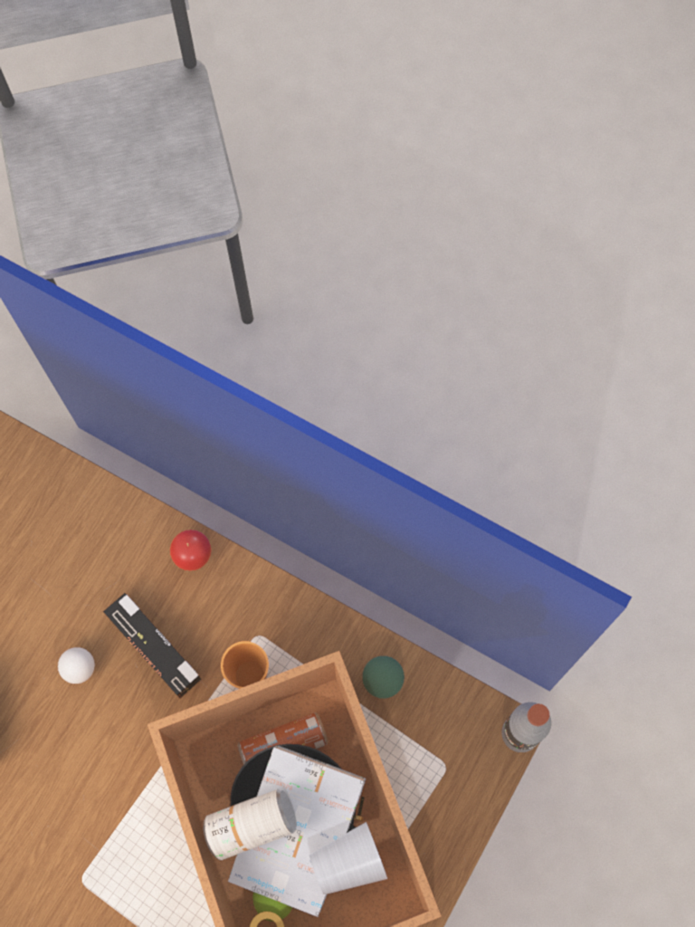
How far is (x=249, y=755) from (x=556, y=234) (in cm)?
160.4

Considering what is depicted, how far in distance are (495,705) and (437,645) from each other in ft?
2.372

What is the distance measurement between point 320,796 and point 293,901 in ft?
0.513

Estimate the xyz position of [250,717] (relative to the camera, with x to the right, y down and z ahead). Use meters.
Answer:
(-0.154, 0.402, 2.134)

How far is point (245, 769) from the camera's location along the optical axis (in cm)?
204.3

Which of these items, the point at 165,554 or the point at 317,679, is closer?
the point at 317,679

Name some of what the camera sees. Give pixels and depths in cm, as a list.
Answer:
- cup [244,664]: 215.9 cm

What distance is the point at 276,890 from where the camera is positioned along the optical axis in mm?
1966

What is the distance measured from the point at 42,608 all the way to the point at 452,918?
3.592 feet

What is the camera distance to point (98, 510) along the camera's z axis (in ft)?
7.371

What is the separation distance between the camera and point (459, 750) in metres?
2.121

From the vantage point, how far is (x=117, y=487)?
2.258 meters

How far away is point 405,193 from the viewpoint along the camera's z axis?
3.194 m

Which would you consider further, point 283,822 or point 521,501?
point 521,501

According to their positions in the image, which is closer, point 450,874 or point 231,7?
point 450,874

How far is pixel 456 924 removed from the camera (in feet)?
8.827

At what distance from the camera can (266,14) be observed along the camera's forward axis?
3350 millimetres

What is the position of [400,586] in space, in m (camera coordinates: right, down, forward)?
(0.106, 0.246, 2.700)
